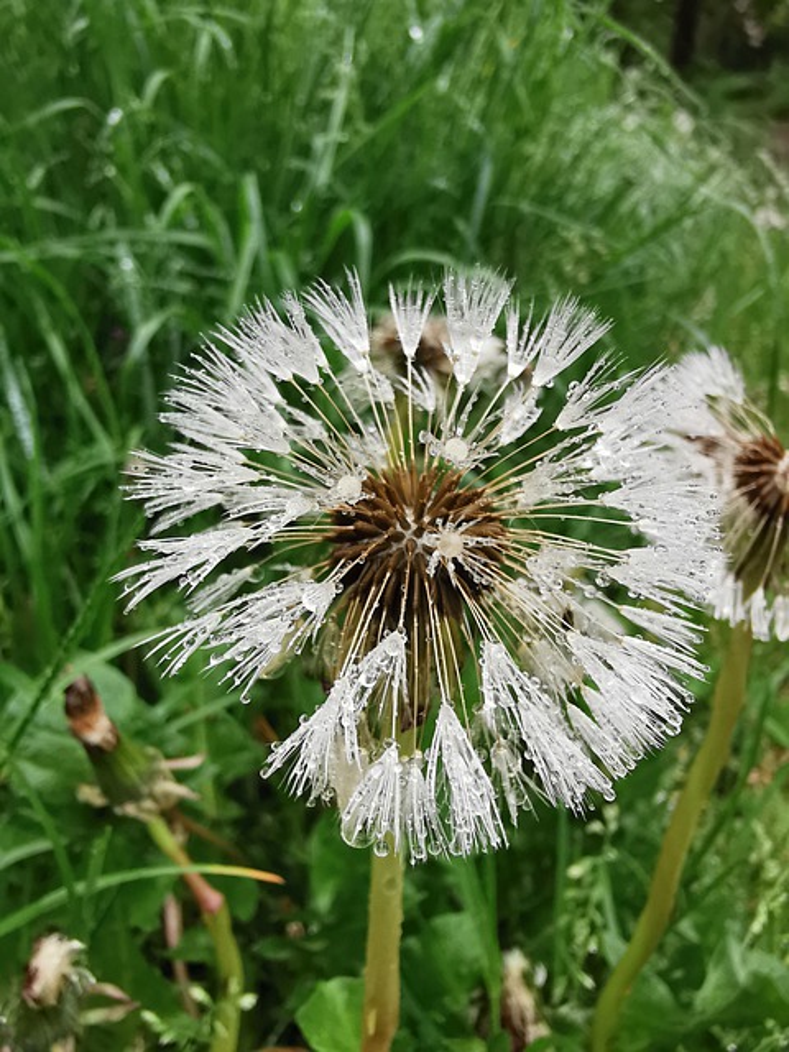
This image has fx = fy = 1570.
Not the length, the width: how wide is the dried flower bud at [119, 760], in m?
0.008 m

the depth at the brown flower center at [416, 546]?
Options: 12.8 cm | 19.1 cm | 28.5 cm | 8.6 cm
12.8 cm

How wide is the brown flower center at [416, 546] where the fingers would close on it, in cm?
1.3 cm

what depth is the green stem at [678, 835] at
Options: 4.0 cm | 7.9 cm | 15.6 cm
15.6 cm

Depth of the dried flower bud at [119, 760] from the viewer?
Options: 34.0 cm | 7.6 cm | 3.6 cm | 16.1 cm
16.1 cm

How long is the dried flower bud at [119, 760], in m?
0.016 m

